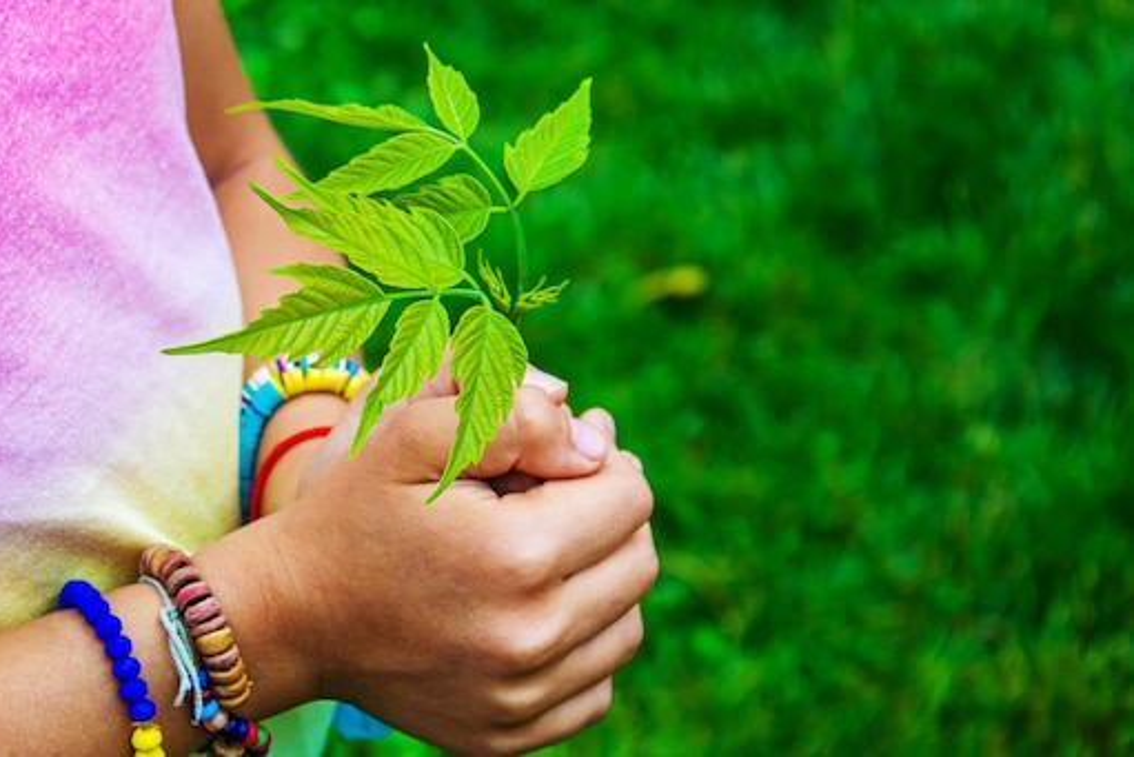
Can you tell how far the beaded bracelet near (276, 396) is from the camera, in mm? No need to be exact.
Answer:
704 mm
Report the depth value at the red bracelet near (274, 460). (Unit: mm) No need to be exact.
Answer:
686 mm
